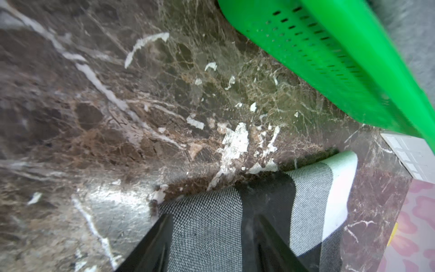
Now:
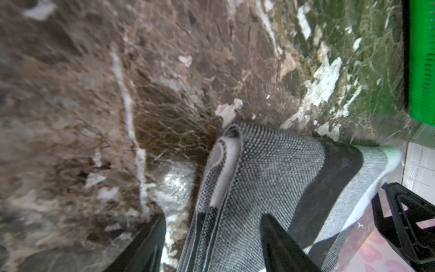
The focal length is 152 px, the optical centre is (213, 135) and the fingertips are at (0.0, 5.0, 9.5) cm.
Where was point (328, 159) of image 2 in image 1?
[246, 202]
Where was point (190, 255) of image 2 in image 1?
out of view
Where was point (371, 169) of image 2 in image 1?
[312, 187]
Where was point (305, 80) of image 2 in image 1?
[216, 149]
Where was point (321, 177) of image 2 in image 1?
[248, 215]
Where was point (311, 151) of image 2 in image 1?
[225, 203]
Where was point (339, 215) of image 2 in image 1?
[306, 230]
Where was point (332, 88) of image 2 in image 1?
[246, 141]
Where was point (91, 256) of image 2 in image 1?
out of view
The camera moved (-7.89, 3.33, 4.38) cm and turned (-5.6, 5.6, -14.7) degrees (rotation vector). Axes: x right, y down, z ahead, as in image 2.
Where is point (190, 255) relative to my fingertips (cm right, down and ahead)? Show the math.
In image 1: out of view, so can't triangulate
Depth by eye ≈ 9.4 cm
Right of the camera ≈ -1.4 cm
Down from the camera ≈ 7.0 cm
Offset = (right, down, depth) - fingertips = (-1.4, 7.0, 9.4) - (0.0, 5.0, 9.5) = (-1.4, 2.0, -0.1) cm
Between the fingers? maybe
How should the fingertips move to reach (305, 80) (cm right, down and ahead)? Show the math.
In image 1: (216, 149)
Lens distortion: small
Corrected for the turn = (216, 149) rotated by (5.6, -5.6, 14.7) degrees = (200, 133)
Shift in x = 200 - 305 = -105 px
Pixels from centre = 200 - 213 = -13 px
Depth = (focal length · move right - pixels from centre · move ahead) / shift = (152 · (-7.89) - (-13) · 4.38) / (-105) = (-1199.28 - (-56.94)) / (-105) = -1142.34 / (-105) = 10.9 cm
Right of the camera ≈ 6.6 cm
Down from the camera ≈ -3.7 cm
Offset = (right, down, depth) - fingertips = (6.6, -3.7, 10.9) - (0.0, 5.0, 9.5) = (6.6, -8.7, 1.4) cm
Between the fingers? no
